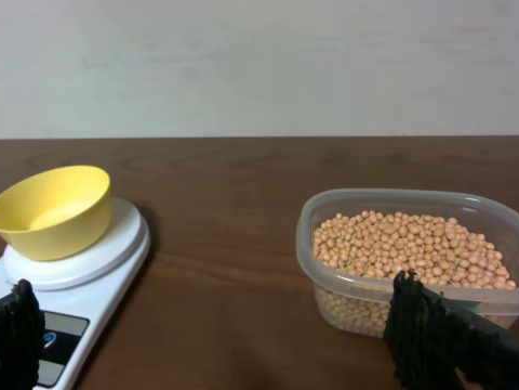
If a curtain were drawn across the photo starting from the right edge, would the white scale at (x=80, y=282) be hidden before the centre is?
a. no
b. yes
a.
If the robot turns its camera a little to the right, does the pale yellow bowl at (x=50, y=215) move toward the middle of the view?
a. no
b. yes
a.
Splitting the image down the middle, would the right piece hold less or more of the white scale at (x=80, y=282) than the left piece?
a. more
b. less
b.
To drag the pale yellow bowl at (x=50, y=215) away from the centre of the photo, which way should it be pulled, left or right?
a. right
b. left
b.
